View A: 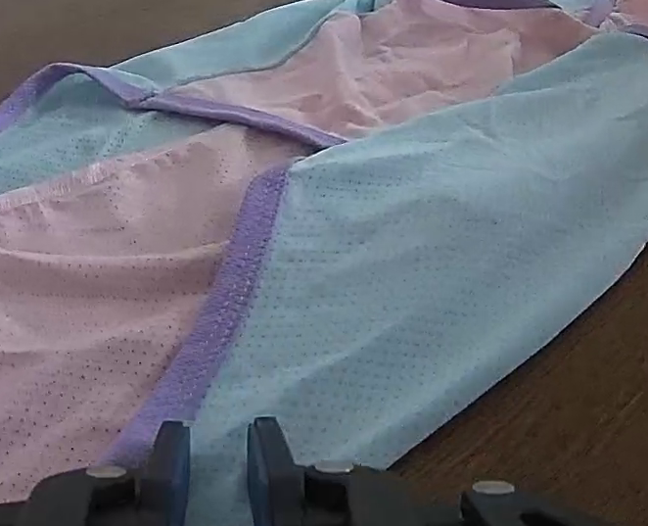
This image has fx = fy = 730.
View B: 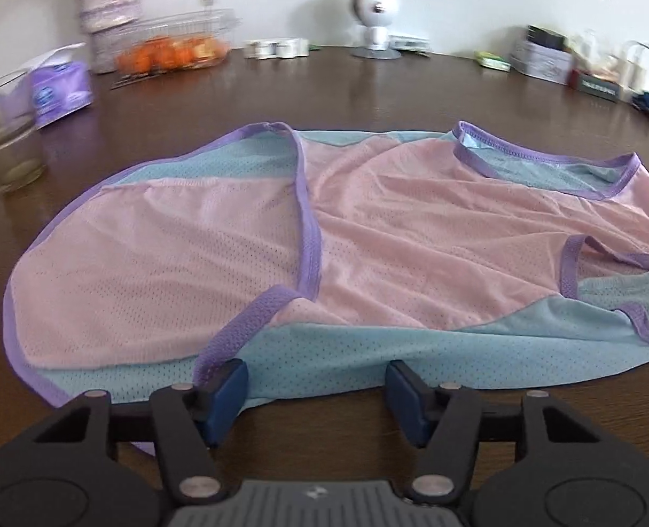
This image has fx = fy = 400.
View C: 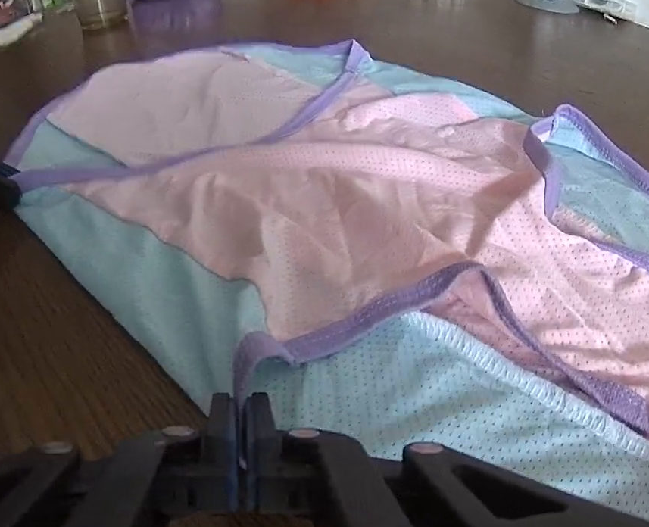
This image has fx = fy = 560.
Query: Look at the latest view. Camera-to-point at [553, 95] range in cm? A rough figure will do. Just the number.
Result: 39
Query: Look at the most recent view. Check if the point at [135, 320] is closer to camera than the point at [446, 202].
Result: Yes.
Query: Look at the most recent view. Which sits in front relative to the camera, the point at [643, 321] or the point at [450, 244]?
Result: point at [643, 321]
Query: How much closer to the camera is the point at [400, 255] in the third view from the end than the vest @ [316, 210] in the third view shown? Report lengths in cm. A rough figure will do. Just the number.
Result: 5
